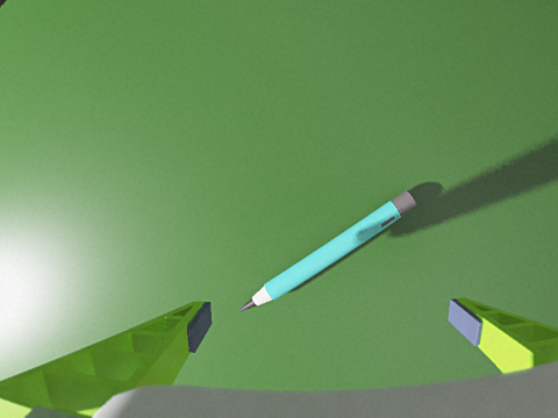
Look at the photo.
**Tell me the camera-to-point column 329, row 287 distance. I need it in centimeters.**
18.7 cm

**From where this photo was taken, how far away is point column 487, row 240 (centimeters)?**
17.9 cm

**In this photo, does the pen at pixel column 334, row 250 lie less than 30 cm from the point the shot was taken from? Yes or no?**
Yes

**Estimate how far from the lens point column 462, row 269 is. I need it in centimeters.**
18.2 cm

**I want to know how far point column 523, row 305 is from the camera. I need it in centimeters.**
18.1 cm

